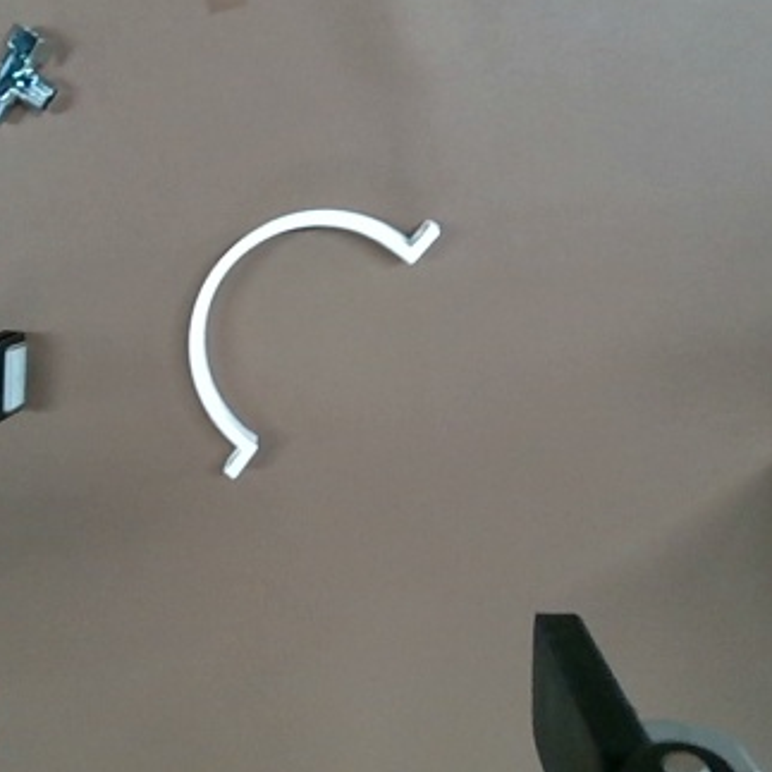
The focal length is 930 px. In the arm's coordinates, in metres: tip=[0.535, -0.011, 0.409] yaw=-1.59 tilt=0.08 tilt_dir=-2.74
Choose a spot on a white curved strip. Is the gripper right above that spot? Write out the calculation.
White curved strip: pixel (311, 218)
Spot straight below the gripper: (285, 283)
Gap right in the image ≈ 0.017 m
Gap up in the image ≈ 0.040 m
Image right, in the arm's axes = (cos(yaw), sin(yaw)) = (cos(-1.59), sin(-1.59)) = (-0.019, -1.000)
Image up, in the arm's axes = (-sin(yaw), cos(yaw)) = (1.000, -0.019)
Move = gap right × image right + gap up × image up = 0.017 × (-0.019, -1.000) + 0.040 × (1.000, -0.019) = (0.040, -0.018) m
Goal = tip + move = (0.535, -0.011) + (0.040, -0.018) = (0.575, -0.029) m
Length of the move = √(0.040² + (-0.018)²) = 0.044 m
Lined up (within 0.02 m)? 0.044 ≥ 0.02, so no
